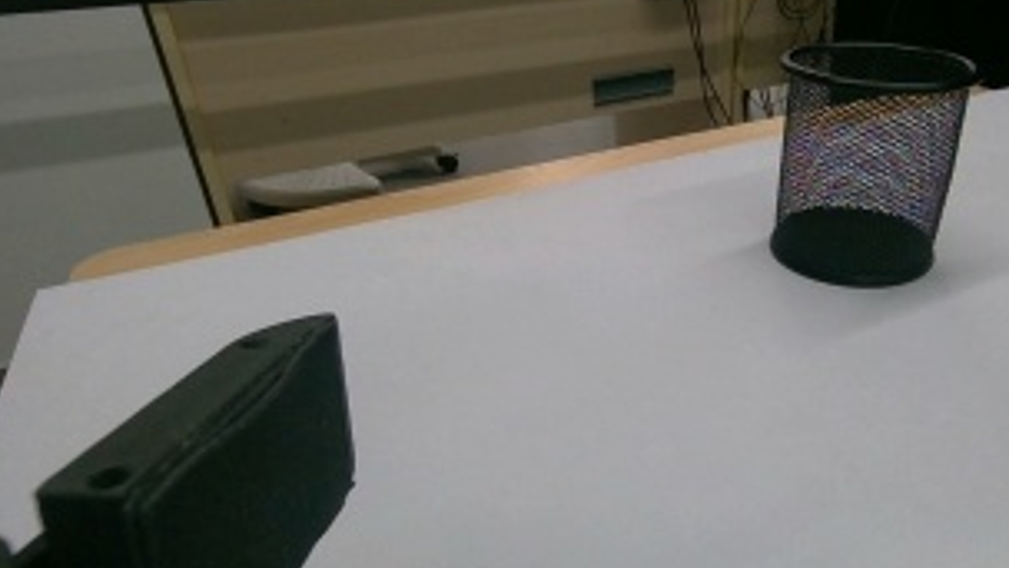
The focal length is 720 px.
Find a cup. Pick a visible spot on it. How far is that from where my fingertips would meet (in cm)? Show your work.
Where the fingertips would meet: pixel (676, 343), depth ≈ 11.4 cm
Cup: pixel (874, 114), depth ≈ 30.6 cm
Ahead = object depth - fingertip depth = 30.6 - 11.4 = 19.2 cm
Right of the fingertips ≈ 10.1 cm
Down from the fingertips ≈ -8.5 cm
Total distance = √(ahead² + right² + down²) = √(19.2² + 10.1² + (-8.5)²) = 23.3 cm
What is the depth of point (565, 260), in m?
0.38
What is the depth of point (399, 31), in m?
1.37
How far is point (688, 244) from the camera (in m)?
0.40
